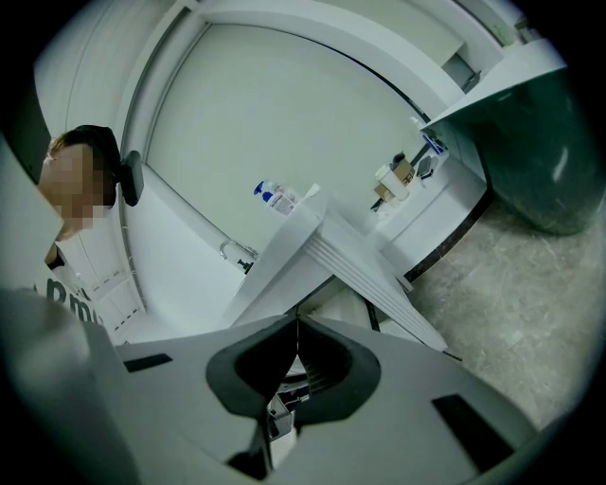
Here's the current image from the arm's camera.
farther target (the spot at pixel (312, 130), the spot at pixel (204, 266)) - the spot at pixel (204, 266)
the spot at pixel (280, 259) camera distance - 249 mm
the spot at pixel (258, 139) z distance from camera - 741 mm
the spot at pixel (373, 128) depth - 613 mm
